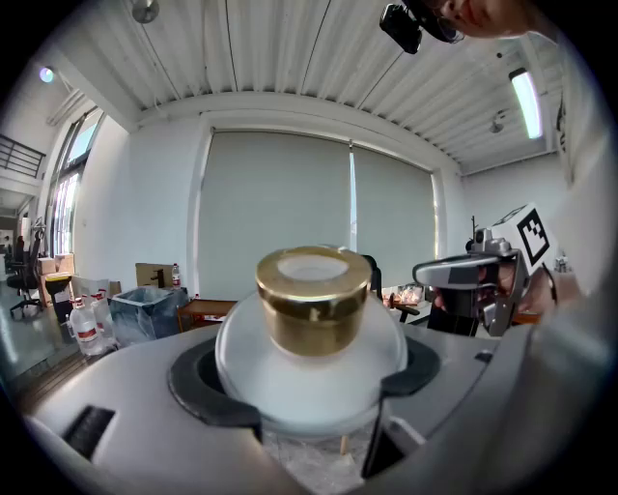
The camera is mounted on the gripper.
Question: Based on this photo, what's the distance between pixel (435,177) and pixel (182,166)? I need it in feet. A rough figure will do.
Answer: 13 ft.

Question: Need depth of pixel (230,222) from the camera. I need it in feet. A rough figure will do.
Answer: 5 ft.

Question: Tell me how far into the scene pixel (294,121) sits, measured from the camera. I need it in feet. A rough figure will do.
Answer: 5 ft.

Question: what depth is pixel (199,273) at
I need it in feet. A rough figure will do.
Answer: 5 ft.

Question: i need the depth for pixel (180,289)
I need it in feet. A rough figure will do.
Answer: 4 ft.

Question: What's the as-the-crow-flies distance from pixel (409,268) to pixel (199,273)? I need it in feet. A rough figure will do.
Answer: 10 ft.

Question: what depth is pixel (182,166) at
I need it in feet. A rough figure will do.
Answer: 4 ft.

